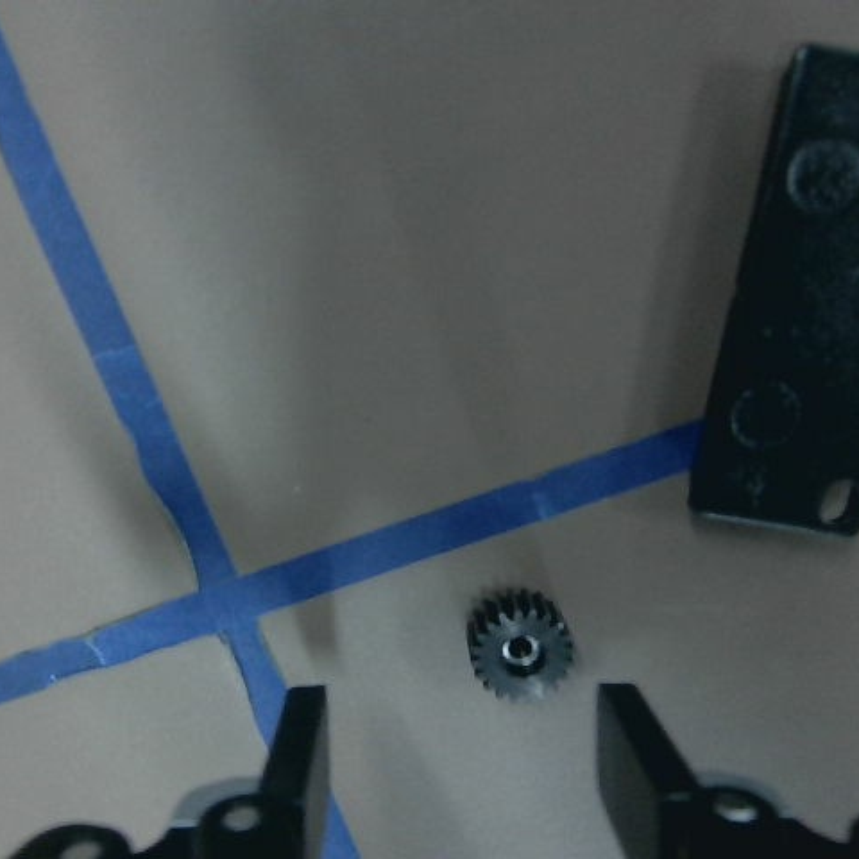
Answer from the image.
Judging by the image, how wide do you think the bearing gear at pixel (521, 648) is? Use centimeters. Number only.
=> 2.1
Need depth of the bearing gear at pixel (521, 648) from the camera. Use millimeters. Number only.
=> 175
